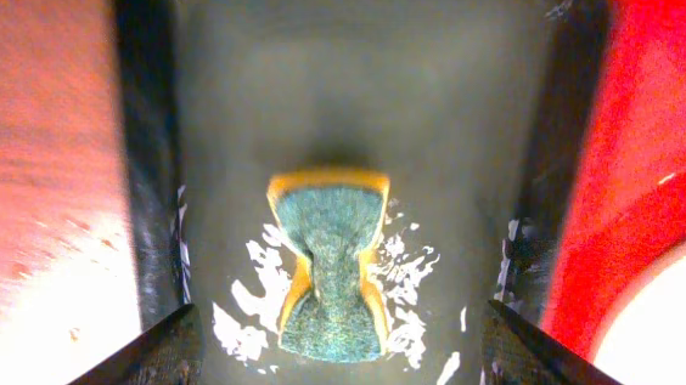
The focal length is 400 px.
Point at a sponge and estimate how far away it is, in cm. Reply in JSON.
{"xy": [327, 201], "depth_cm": 17.8}
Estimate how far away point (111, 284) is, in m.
0.24
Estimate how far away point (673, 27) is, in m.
0.17
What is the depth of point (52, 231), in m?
0.23
